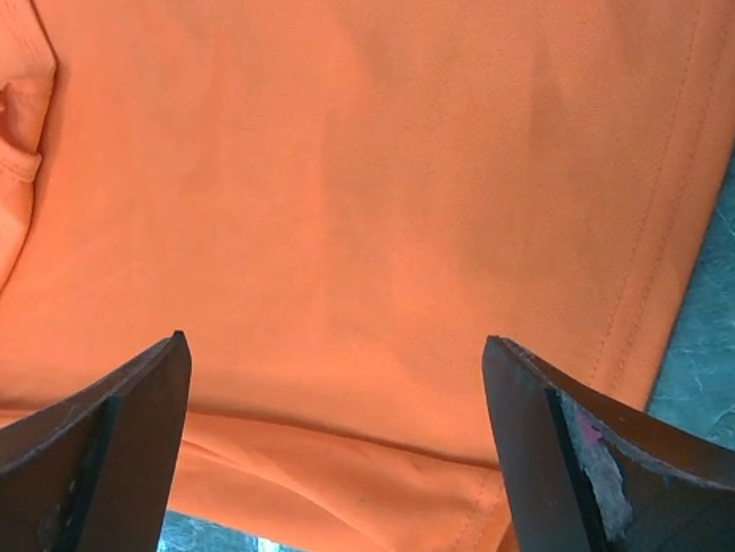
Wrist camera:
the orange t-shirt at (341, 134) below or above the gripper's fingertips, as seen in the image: above
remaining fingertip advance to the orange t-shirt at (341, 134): 0.11 m
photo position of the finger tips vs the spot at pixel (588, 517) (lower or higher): higher
